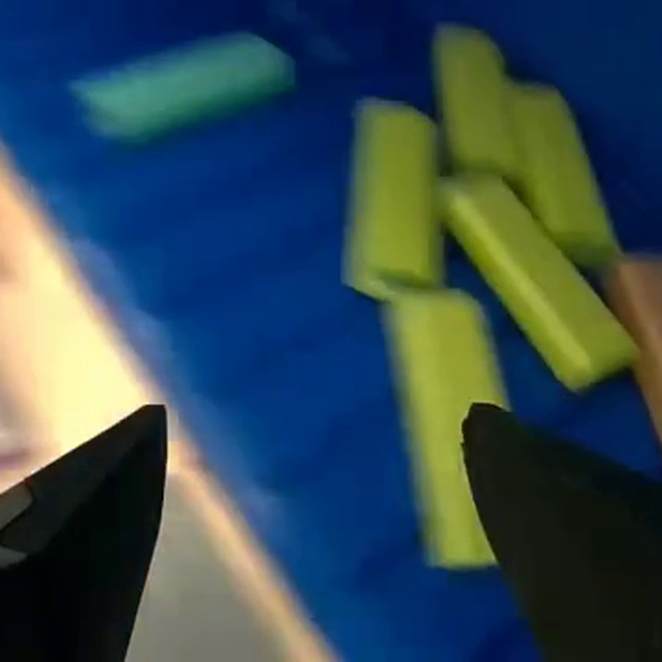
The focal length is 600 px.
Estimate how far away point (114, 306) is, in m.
0.196
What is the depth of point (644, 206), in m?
0.246
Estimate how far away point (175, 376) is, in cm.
18.4
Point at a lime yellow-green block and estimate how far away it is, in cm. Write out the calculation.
Position in the image: (574, 331)
Edge pixels: (456, 183), (606, 373)
Span in the image = √((606 - 456)² + (373 - 183)²) = 242 px
True span ≈ 8.2 cm
Distance from the camera = focal length · true span / span in the image = 600 · 8.2 / 242 = 20.3 cm
